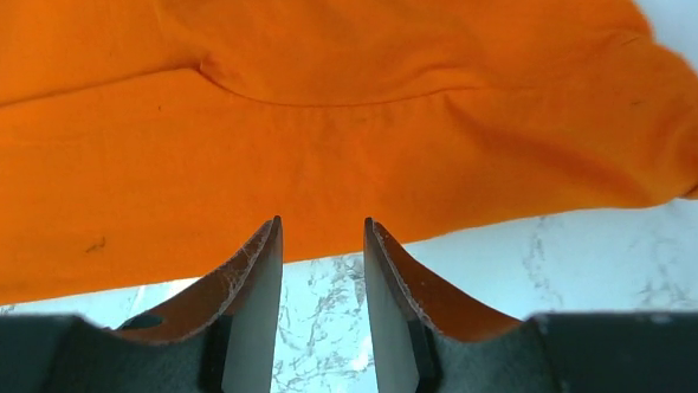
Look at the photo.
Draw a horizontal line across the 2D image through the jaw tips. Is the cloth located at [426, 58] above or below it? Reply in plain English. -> In the 2D image, the cloth located at [426, 58] is above the jaw tips.
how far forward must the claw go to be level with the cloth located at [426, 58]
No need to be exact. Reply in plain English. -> It's 10cm.
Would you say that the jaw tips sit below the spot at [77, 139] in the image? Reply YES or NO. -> YES.
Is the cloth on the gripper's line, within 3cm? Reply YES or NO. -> NO
